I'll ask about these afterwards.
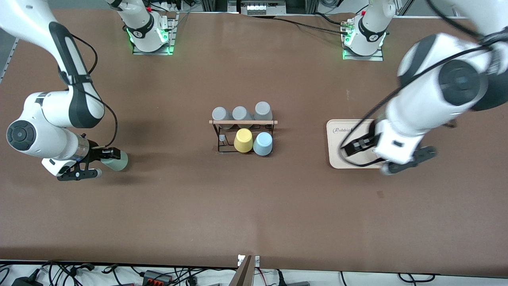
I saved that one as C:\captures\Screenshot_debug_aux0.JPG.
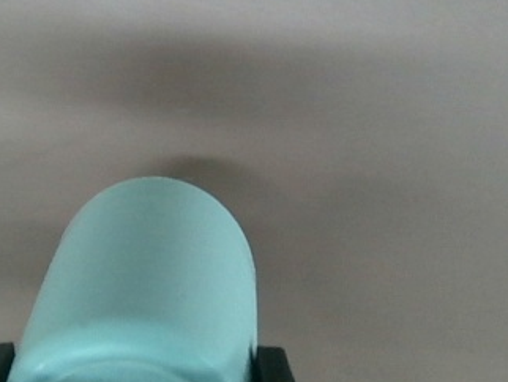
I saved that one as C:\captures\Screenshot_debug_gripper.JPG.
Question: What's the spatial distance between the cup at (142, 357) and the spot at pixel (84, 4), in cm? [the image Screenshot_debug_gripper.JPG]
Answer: Approx. 17.0 cm.

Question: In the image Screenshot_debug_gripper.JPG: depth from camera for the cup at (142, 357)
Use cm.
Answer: Approx. 12.5 cm.

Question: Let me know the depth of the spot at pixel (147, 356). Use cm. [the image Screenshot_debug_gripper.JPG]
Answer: Approx. 12.5 cm.

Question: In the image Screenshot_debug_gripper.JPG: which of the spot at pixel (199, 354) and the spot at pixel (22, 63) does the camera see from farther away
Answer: The spot at pixel (22, 63).

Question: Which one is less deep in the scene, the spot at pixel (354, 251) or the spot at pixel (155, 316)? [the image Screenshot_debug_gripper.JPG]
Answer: The spot at pixel (155, 316).

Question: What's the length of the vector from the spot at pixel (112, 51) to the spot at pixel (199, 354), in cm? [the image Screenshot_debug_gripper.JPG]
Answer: Approx. 16.2 cm.

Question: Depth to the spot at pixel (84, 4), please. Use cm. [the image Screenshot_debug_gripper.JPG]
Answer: Approx. 24.4 cm.

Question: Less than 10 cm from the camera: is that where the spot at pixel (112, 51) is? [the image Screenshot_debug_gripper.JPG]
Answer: No.

